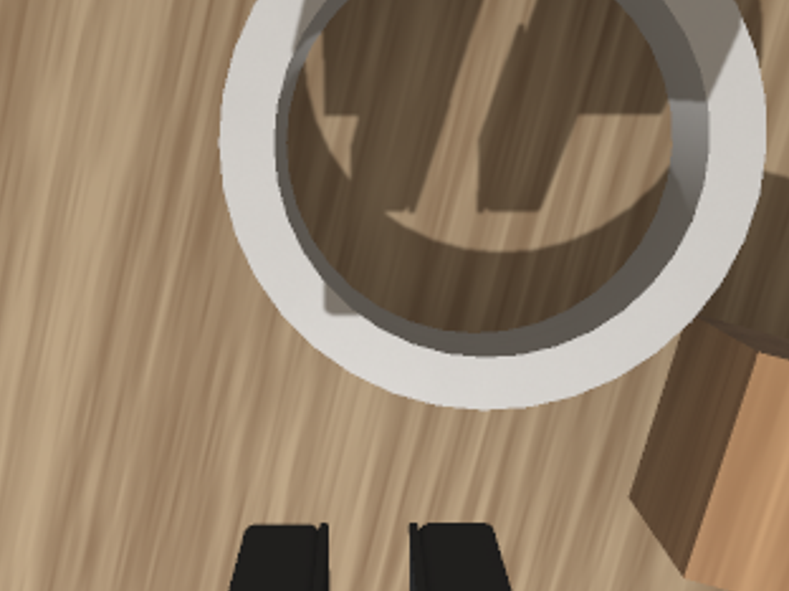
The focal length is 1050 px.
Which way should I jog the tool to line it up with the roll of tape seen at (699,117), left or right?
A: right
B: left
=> A
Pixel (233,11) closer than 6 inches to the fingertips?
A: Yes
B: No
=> A
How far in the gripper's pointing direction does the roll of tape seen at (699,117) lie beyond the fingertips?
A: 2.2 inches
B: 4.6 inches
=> A
